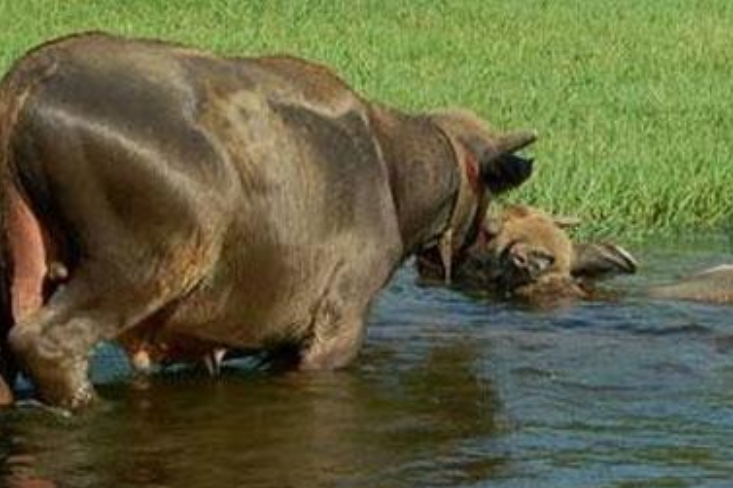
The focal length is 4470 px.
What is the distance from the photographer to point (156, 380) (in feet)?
53.7

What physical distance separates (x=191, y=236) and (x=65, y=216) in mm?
518

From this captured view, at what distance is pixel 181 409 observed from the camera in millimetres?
15423

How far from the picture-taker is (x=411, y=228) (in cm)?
1725

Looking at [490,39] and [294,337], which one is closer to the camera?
[294,337]

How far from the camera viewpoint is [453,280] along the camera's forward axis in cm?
1973

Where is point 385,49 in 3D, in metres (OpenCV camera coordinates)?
(0.15, -1.47, 33.81)

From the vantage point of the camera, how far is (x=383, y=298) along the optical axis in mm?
19556

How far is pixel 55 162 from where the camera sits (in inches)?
549

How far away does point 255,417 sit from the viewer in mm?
15174

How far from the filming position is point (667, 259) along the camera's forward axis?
70.3ft

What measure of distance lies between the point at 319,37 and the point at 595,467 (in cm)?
2109

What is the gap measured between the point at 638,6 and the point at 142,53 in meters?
26.1

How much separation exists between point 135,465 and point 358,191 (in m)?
2.57

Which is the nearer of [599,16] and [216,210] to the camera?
[216,210]

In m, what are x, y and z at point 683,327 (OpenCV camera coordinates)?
(1.32, 0.35, 18.59)

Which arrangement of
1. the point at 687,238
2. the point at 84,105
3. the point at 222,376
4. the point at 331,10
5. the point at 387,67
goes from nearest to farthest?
1. the point at 84,105
2. the point at 222,376
3. the point at 687,238
4. the point at 387,67
5. the point at 331,10

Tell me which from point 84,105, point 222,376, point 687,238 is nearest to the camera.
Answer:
point 84,105

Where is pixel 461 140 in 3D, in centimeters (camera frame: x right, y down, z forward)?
(38, -41, 1791)

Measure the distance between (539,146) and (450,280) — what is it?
20.0 feet

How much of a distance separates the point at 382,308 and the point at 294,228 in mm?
3797

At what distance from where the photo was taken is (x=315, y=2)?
39.5 metres

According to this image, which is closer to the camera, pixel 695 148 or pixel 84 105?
pixel 84 105
